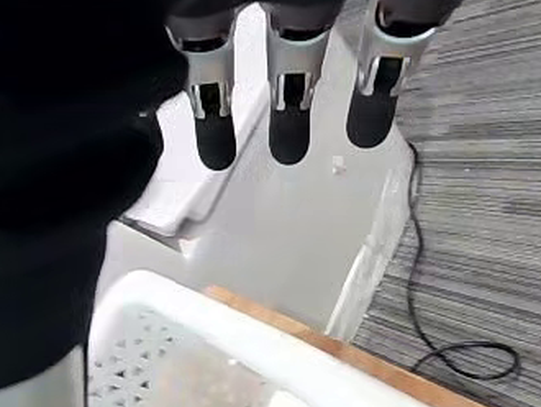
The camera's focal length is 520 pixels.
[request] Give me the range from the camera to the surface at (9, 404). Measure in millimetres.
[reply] 70
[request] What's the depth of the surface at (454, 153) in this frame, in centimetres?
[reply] 84.0
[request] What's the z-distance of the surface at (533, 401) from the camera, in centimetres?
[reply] 61.4
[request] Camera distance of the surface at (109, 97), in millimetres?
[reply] 57
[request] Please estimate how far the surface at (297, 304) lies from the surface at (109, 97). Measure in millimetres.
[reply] 645
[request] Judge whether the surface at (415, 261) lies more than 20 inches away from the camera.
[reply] yes
